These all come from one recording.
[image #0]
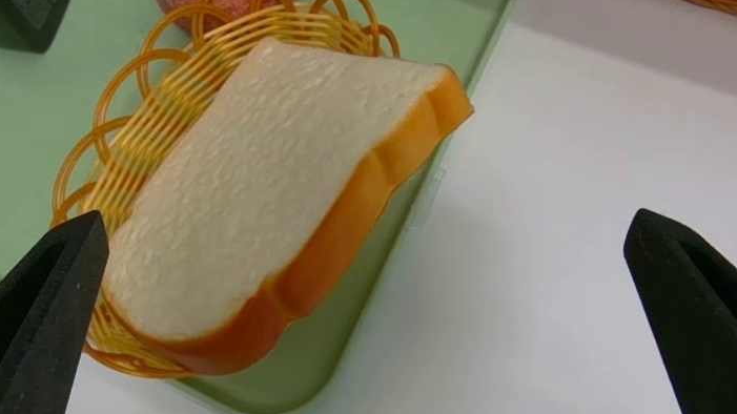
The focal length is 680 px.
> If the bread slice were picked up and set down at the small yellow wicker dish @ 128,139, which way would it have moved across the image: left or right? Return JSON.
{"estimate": "left"}
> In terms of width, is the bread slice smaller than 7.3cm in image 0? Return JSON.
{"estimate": false}
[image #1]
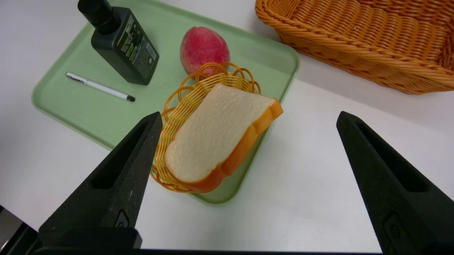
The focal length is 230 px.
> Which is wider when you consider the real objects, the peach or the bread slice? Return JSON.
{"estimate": "bread slice"}
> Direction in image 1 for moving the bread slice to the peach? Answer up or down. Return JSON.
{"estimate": "up"}
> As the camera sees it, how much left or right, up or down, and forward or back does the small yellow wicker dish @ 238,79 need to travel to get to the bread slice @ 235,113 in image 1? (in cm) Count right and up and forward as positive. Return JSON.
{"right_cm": -0.6, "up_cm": -5.1, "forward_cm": -5.5}
